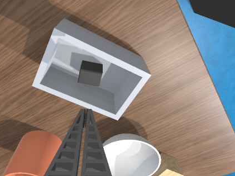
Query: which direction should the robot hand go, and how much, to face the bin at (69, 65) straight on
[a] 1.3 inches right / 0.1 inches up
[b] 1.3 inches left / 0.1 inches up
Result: b
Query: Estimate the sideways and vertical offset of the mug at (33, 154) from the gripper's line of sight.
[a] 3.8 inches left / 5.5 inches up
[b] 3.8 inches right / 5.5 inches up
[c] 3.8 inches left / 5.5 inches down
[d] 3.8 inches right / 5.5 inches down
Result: c
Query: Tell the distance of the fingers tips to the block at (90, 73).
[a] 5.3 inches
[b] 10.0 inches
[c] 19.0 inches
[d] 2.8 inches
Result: d
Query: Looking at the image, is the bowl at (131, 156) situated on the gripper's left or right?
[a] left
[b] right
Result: b
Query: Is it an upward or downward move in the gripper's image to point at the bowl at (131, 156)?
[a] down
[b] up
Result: a
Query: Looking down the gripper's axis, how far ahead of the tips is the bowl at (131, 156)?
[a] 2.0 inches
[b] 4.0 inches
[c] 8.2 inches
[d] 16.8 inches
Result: b
